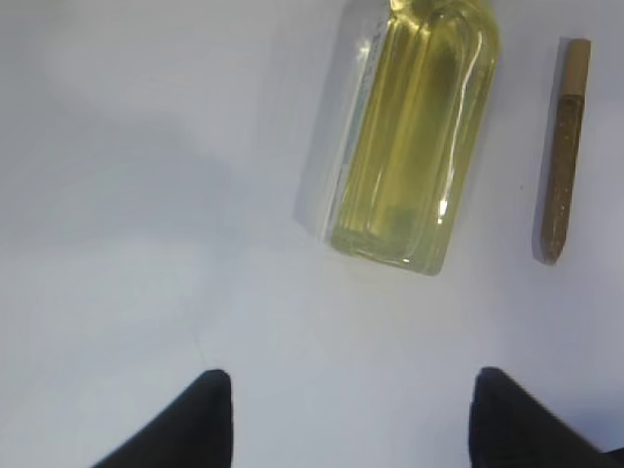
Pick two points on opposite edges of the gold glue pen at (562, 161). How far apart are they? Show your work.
Physical size: about 12.8 cm
Edges: (549, 263), (579, 39)
Size in pixels = sqrt((579 - 549)^2 + (263 - 39)^2) = 226 px
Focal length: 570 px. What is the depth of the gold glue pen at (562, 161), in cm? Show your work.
Distance from the camera = focal length * physical size / size in pixels = 570 * 12.8 / 226 = 32.3 cm
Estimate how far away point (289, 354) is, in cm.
33.5
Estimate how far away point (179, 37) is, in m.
0.318
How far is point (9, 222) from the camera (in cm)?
31.7
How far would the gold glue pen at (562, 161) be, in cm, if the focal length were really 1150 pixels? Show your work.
Distance from the camera = focal length * physical size / size in pixels = 1150 * 12.8 / 226 = 65.1 cm
